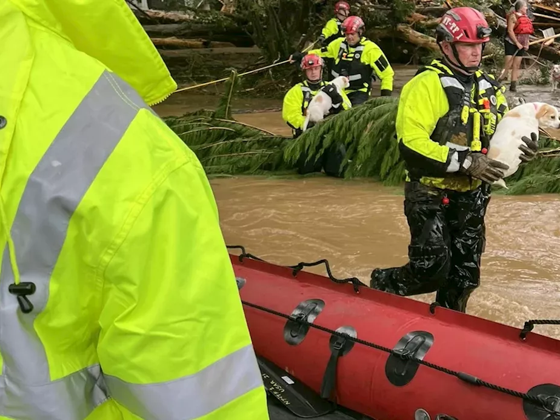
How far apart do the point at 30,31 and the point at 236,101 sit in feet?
44.2

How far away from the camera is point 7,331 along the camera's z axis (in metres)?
1.01

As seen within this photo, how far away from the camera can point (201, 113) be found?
28.2ft

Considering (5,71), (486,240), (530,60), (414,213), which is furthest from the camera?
(530,60)

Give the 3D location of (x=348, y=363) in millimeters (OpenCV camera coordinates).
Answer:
(264, 589, 2632)

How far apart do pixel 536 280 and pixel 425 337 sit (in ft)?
8.11

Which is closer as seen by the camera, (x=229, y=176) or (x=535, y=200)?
(x=535, y=200)

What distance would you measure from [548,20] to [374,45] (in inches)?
375

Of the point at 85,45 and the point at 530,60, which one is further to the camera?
the point at 530,60

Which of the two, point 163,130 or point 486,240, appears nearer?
point 163,130

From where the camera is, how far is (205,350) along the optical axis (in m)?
1.04

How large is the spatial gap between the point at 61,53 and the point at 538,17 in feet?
55.4

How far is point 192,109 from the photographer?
44.3 feet

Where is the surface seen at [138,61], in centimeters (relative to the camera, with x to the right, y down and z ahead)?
(-23, -24, 112)

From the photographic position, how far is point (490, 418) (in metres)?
2.21

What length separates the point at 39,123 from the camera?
98 centimetres

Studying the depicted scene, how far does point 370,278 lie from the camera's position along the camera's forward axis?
489 centimetres

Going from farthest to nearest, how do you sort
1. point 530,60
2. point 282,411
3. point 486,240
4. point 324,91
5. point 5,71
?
1. point 530,60
2. point 324,91
3. point 486,240
4. point 282,411
5. point 5,71

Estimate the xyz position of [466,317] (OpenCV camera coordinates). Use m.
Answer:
(0.70, 0.41, 2.57)

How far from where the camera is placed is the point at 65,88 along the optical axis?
3.30ft

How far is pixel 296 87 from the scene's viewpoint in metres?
7.88

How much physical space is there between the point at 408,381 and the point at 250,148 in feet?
19.4

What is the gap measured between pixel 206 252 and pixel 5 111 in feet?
1.11
